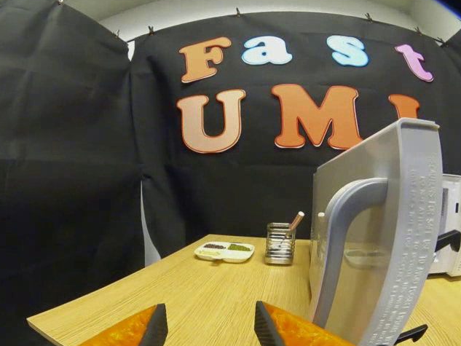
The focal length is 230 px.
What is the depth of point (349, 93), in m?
0.72
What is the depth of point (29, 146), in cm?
55.2
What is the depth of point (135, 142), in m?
1.05
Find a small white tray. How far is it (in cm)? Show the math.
Position in the image: (215, 254)
Edges: (195, 249), (252, 253)
Span in pixels = sqrt((252 - 195)**2 + (253 - 249)**2) = 57 px
Actual span ~ 16.8 cm
Distance = focal length * actual span / span in pixels = 230 * 16.8 / 57 = 67.8 cm
